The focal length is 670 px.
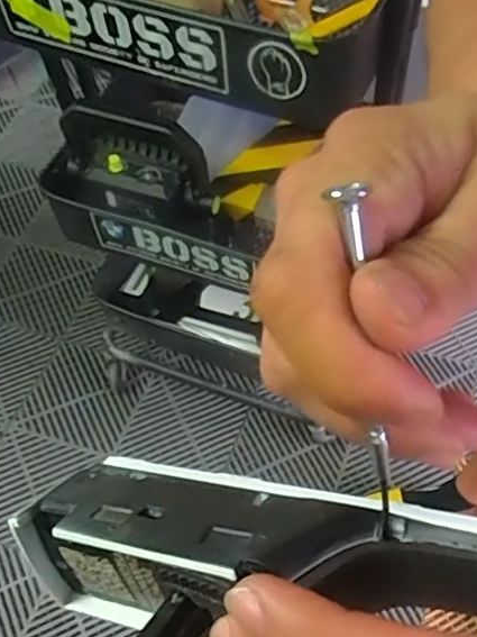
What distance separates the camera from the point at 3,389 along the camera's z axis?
49.91 inches

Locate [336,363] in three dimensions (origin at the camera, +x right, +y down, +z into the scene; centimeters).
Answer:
(2.0, 0.9, 13.5)

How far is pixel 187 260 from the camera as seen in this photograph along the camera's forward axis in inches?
34.79

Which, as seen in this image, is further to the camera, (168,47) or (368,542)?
(168,47)

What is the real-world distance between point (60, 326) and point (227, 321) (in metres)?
0.382

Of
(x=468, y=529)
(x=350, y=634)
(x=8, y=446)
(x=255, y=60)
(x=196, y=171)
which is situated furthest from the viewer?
(x=8, y=446)

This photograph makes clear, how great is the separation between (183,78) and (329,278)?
553mm

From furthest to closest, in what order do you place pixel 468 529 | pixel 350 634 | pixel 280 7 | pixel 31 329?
1. pixel 31 329
2. pixel 280 7
3. pixel 468 529
4. pixel 350 634

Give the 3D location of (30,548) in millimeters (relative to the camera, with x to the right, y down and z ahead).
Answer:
(-62, 69, 200)

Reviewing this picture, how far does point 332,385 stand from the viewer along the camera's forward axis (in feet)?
0.449

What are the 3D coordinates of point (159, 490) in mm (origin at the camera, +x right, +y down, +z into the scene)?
(-23, 51, 197)

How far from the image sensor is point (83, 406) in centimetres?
123.5

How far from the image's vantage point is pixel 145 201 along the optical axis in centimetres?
85.2

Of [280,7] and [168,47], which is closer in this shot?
[168,47]

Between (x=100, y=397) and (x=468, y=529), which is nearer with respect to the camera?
(x=468, y=529)

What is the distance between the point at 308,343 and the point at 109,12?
0.567m

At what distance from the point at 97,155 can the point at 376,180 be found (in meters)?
0.780

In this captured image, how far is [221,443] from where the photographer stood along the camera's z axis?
118.0 centimetres

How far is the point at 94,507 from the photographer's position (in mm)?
192

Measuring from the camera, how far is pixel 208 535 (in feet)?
0.557

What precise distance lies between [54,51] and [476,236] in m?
0.629

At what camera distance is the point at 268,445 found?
1.168 metres

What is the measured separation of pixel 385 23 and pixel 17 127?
1.216 metres
